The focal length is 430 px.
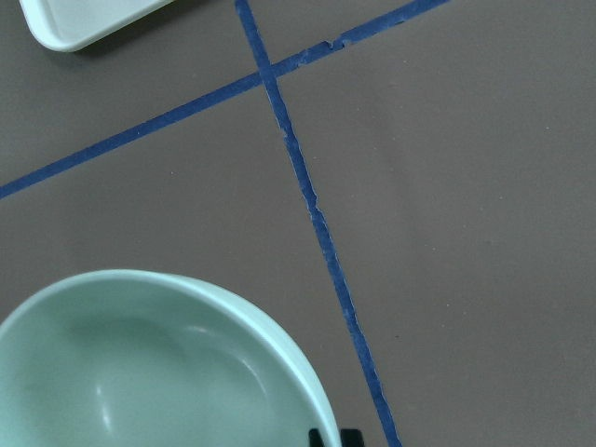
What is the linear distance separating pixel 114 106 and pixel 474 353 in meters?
0.333

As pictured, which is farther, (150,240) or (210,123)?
(150,240)

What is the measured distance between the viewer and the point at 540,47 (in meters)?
0.277

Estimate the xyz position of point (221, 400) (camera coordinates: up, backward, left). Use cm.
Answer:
(-8.1, -19.4, 3.5)

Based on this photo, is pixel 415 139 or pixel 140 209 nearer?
pixel 415 139

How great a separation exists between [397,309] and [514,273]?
0.275 ft

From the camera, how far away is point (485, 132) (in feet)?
0.948

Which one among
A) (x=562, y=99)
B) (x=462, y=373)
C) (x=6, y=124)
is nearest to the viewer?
(x=562, y=99)

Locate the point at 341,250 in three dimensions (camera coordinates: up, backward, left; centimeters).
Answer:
(-2.2, -31.9, -3.2)

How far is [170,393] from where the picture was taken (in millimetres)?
195

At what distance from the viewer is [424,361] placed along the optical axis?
12.35 inches

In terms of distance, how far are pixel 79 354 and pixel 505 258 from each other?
263 mm

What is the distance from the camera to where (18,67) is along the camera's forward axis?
36.1 cm

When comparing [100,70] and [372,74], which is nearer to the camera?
[372,74]

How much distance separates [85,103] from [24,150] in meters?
0.073

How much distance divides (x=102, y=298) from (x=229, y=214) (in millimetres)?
157

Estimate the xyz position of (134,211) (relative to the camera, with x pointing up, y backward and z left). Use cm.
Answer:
(0.8, -35.2, 13.4)

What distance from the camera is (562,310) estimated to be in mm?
290

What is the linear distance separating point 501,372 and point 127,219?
309mm

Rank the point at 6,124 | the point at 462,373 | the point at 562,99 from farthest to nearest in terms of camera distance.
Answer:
the point at 6,124 > the point at 462,373 > the point at 562,99

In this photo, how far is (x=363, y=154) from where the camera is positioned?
0.308 meters

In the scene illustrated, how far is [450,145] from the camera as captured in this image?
0.966 ft

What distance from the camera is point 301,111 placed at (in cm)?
31.4
